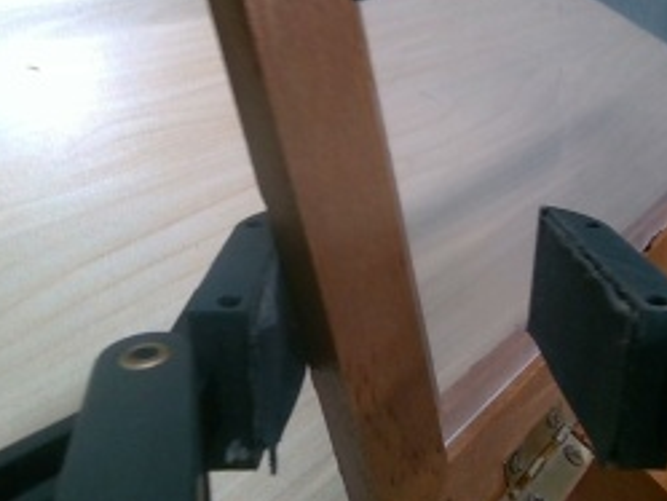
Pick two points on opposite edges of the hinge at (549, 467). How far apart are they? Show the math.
Real size: about 1.3 cm
Endpoints: (523, 445), (572, 487)
Apparent size = sqrt((572 - 523)^2 + (487 - 445)^2) = 65 px
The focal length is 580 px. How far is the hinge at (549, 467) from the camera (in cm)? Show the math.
Depth = focal length * real size / apparent size = 580 * 1.3 / 65 = 11.6 cm
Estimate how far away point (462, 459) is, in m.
0.09
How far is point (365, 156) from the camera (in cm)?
7.5
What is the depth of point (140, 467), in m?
0.05
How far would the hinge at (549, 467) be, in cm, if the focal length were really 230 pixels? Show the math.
Depth = focal length * real size / apparent size = 230 * 1.3 / 65 = 4.6 cm
